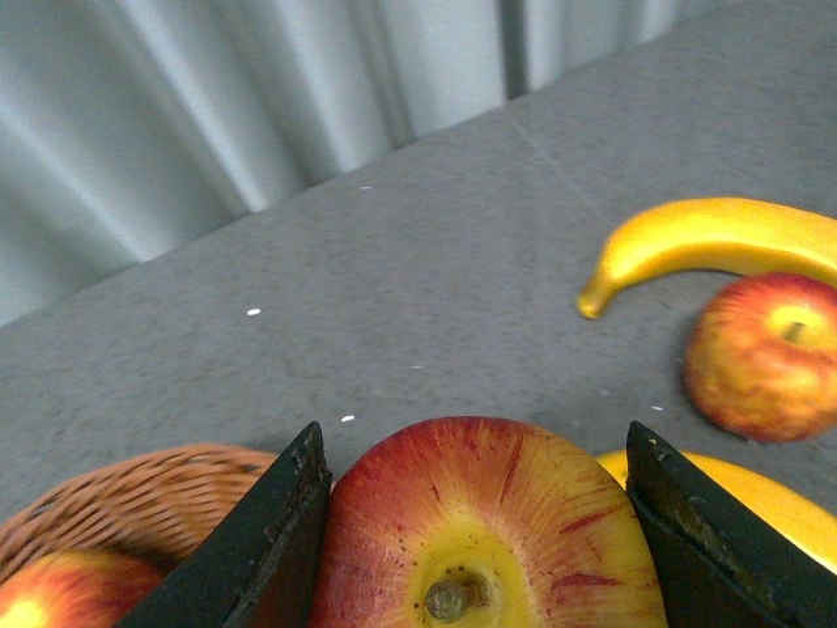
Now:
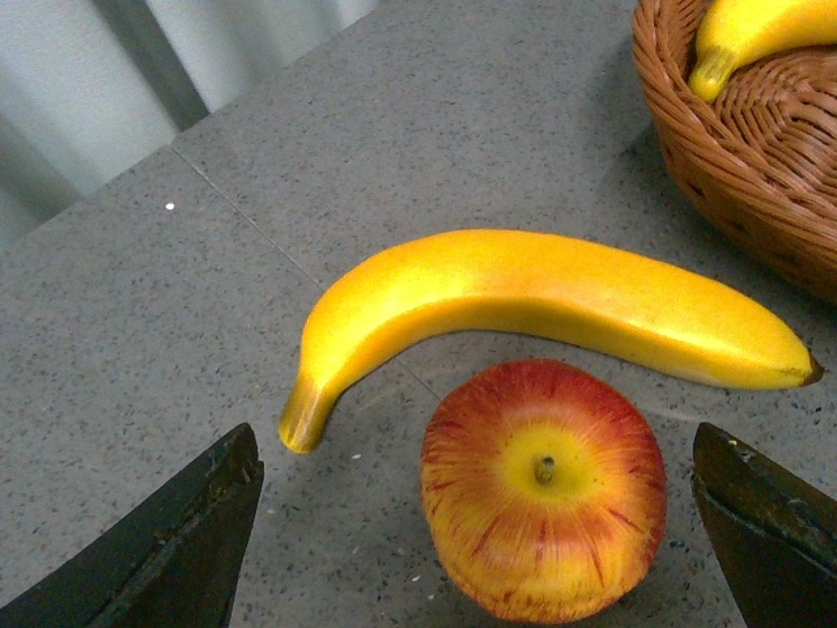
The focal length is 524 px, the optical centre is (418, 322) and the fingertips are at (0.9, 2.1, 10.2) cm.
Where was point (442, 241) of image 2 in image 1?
[722, 202]
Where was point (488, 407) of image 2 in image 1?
[764, 289]
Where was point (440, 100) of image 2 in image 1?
[719, 109]
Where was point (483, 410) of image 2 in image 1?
[761, 289]
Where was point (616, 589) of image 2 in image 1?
[833, 403]
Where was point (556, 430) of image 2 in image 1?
[808, 311]
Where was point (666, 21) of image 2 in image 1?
out of view
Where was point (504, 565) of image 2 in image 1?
[760, 367]
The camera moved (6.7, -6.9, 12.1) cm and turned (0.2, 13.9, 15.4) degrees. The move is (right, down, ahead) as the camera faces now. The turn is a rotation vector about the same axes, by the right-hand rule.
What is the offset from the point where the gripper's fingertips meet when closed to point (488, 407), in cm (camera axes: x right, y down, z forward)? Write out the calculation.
Match in image 1: (764, 289)
Lens distortion: small
With the camera's turn undone = (764, 289) rotated by (-0.2, -13.9, -15.4) degrees = (587, 230)
Disparity in y = 230 − 407 = -177 px
Pixels from centre = 230 − 322 = -92 px
Depth = (focal length × move down − pixels from centre × move ahead) ÷ disparity = (524 × (-6.9) − (-92) × 12.1) ÷ (-177) = (-3615.6 − (-1113.2)) ÷ (-177) = -2502.4 ÷ (-177) = 14.1 cm
Right of the camera = (x − centre x) × depth ÷ focal length = (488 − 418) × 14.1 ÷ 524 = 1.9 cm
Down from the camera = (y − centre y) × depth ÷ focal length = (407 − 322) × 14.1 ÷ 524 = 2.3 cm
From the fingertips = (right, down, depth) − fingertips = (1.9, 2.3, 14.1) − (0.9, 2.1, 10.2) = (1.0, 0.2, 3.9) cm
Between the fingers? no
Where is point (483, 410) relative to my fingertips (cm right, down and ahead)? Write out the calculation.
Match in image 1: (761, 289)
Lens distortion: small
With the camera's turn undone = (761, 289) rotated by (-0.2, -13.9, -15.4) degrees = (585, 230)
Disparity in y = 230 − 410 = -180 px
Pixels from centre = 230 − 322 = -92 px
Depth = (focal length × move down − pixels from centre × move ahead) ÷ disparity = (524 × (-6.9) − (-92) × 12.1) ÷ (-180) = (-3615.6 − (-1113.2)) ÷ (-180) = -2502.4 ÷ (-180) = 13.9 cm
Right of the camera = (x − centre x) × depth ÷ focal length = (483 − 418) × 13.9 ÷ 524 = 1.7 cm
Down from the camera = (y − centre y) × depth ÷ focal length = (410 − 322) × 13.9 ÷ 524 = 2.3 cm
From the fingertips = (right, down, depth) − fingertips = (1.7, 2.3, 13.9) − (0.9, 2.1, 10.2) = (0.8, 0.2, 3.7) cm
Between the fingers? no
